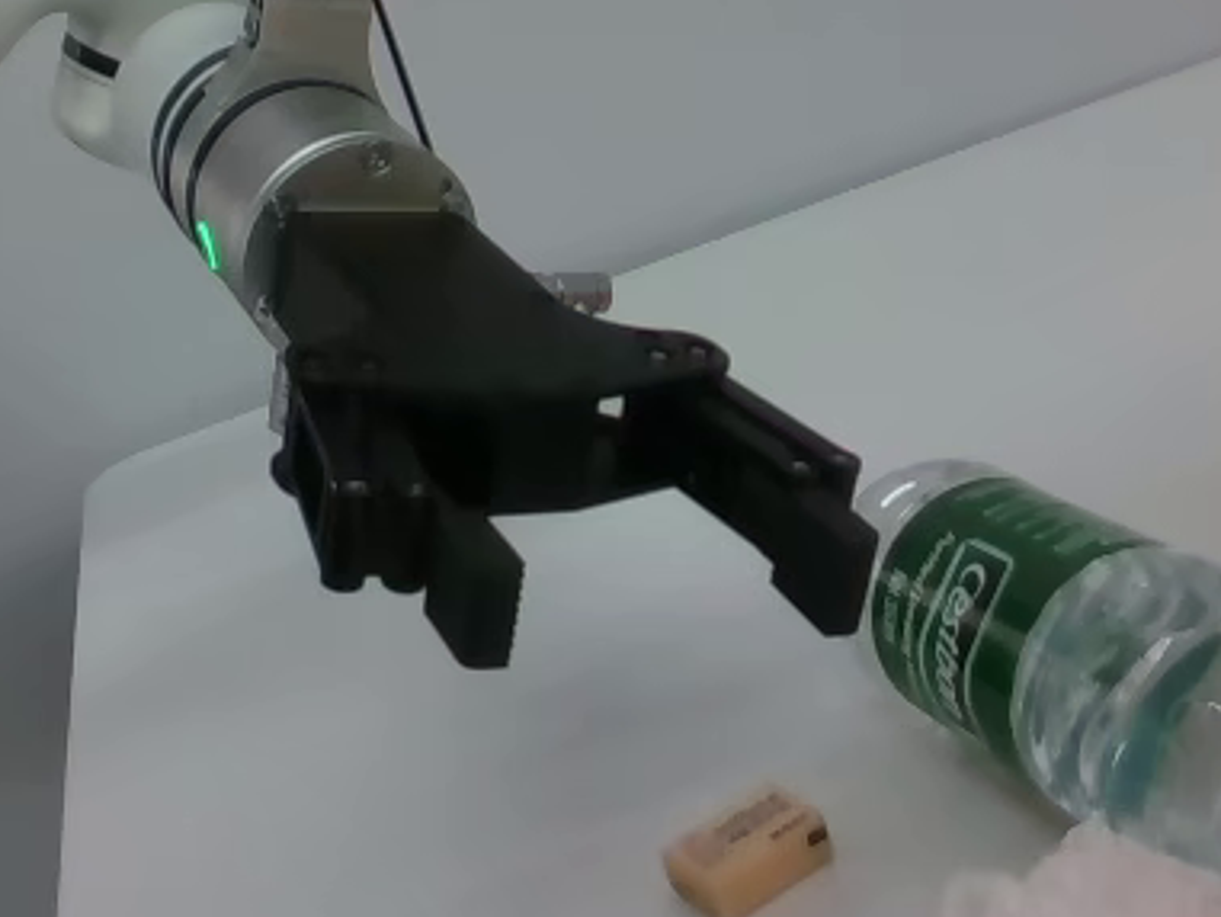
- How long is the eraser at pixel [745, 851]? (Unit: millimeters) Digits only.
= 36
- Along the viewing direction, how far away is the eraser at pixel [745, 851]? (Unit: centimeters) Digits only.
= 43.5
